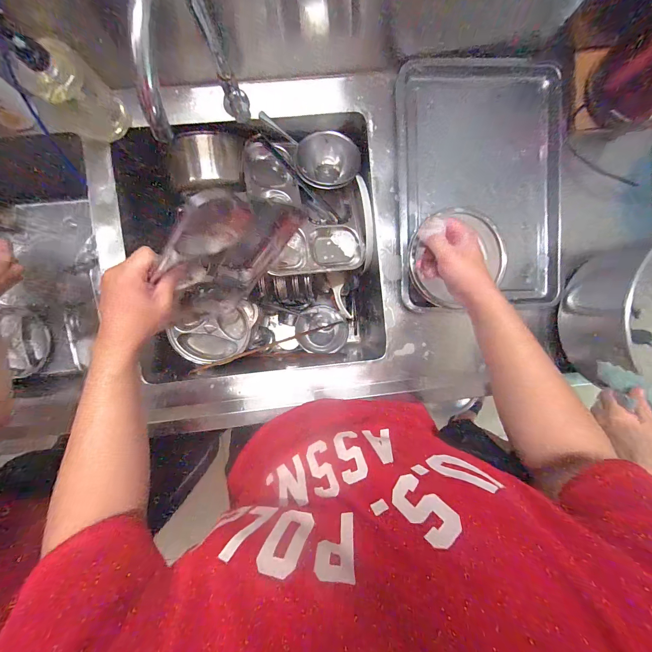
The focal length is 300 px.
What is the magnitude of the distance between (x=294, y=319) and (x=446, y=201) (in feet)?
1.49

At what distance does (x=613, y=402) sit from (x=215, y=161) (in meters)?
0.83

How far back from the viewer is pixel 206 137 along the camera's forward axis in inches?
24.09

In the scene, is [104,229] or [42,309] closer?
[104,229]

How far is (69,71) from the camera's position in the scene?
0.46 metres

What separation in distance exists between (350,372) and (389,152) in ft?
1.50

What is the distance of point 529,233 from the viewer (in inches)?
23.29

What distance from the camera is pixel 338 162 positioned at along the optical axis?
666 mm

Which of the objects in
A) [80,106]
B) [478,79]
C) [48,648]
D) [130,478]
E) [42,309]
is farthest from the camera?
[42,309]

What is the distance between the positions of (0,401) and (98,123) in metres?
0.57

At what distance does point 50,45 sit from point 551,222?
86.8cm

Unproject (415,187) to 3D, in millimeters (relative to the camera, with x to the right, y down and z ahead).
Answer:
(179, -277, 604)

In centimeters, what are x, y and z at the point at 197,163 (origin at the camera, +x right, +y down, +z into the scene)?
(-26.9, -34.1, 63.5)

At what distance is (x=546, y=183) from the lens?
0.59 meters

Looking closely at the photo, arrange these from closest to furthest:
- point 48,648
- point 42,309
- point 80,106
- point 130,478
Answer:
point 48,648 < point 130,478 < point 80,106 < point 42,309

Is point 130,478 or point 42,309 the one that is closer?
point 130,478

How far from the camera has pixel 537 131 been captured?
584 mm

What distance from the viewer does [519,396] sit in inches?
16.00

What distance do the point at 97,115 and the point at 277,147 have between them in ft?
1.03

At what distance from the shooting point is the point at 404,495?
0.816 ft

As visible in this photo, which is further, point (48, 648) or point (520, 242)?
point (520, 242)

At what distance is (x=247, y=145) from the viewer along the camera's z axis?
0.63 meters

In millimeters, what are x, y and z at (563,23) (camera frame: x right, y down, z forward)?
(423, -538, 537)
